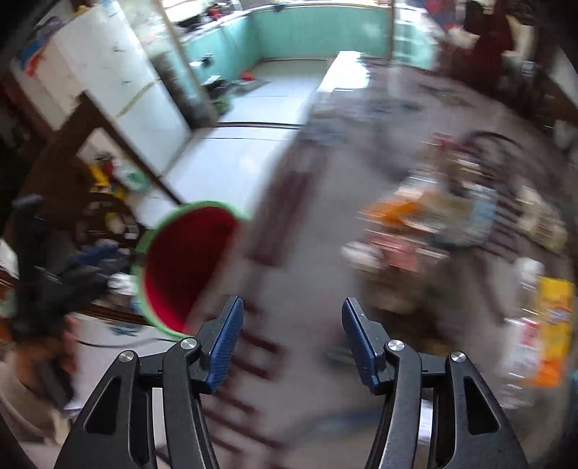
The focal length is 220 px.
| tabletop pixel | (307, 281) |
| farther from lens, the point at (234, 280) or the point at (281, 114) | point at (281, 114) |
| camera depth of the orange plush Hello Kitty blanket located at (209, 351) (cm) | Not in the image |
